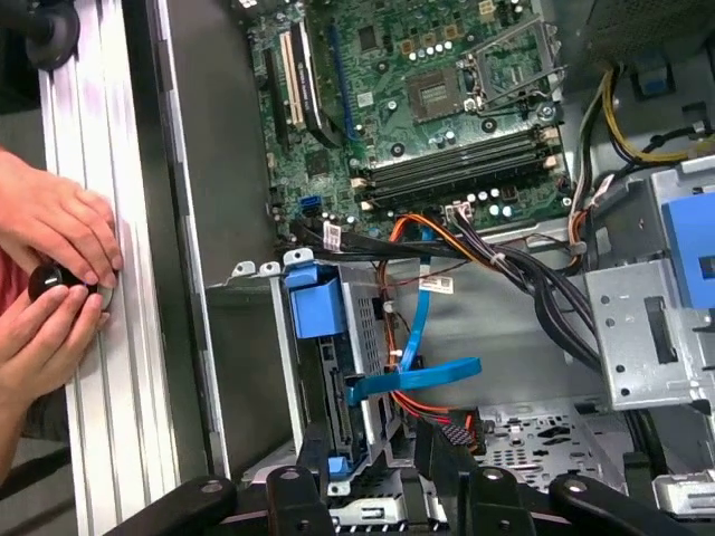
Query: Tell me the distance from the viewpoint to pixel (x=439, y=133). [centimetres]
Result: ~36.7 centimetres
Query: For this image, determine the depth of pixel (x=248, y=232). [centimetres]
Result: ~34.5 centimetres
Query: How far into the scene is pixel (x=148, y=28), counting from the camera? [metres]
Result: ~0.260 metres
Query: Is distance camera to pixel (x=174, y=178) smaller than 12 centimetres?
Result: no
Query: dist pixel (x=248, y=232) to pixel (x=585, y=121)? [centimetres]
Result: ~26.8 centimetres
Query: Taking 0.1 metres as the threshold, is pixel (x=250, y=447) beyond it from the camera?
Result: yes
